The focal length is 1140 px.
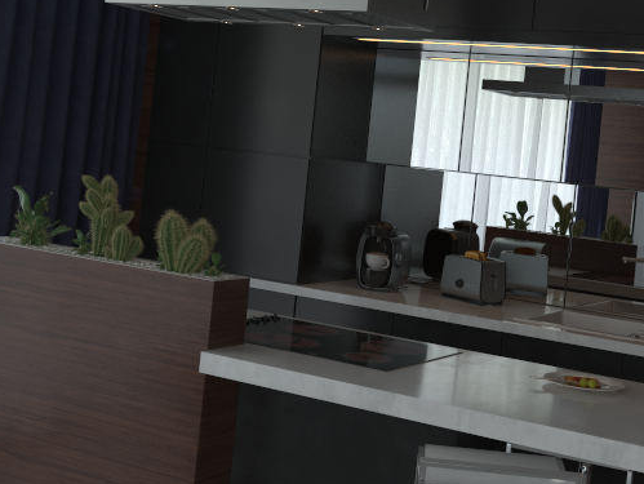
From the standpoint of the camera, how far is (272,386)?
325 cm

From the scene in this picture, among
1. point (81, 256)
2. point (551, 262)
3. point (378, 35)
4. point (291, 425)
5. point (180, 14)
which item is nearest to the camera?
point (291, 425)

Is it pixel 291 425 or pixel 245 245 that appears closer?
pixel 291 425

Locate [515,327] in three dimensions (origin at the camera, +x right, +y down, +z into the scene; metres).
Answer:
(0.76, 0.33, 4.48)

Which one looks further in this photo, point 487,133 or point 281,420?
point 487,133

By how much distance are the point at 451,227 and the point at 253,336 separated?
194cm

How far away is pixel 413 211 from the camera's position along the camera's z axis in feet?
18.1

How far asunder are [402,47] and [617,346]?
1.75 metres

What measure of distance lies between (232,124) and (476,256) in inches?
49.9

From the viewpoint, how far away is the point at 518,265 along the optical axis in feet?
17.1

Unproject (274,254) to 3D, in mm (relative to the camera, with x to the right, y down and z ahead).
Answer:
(-209, 54, 5132)

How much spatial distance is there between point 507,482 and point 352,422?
0.79 meters

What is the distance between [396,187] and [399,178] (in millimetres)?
46

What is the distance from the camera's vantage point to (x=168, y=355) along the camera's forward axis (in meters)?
3.49

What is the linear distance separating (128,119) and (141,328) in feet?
6.91

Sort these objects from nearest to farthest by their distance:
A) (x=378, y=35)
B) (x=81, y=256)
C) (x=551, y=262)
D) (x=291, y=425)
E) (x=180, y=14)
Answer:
(x=291, y=425) < (x=81, y=256) < (x=180, y=14) < (x=378, y=35) < (x=551, y=262)

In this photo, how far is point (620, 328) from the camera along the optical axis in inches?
190

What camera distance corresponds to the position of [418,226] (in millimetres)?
5496

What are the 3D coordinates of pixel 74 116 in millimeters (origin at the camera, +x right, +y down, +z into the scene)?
(-1105, -565, 5186)

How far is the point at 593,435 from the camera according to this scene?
2751 mm

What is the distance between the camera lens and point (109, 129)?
537 centimetres

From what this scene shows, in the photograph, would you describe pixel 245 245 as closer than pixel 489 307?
No

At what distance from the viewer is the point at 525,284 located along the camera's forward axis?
5202 mm
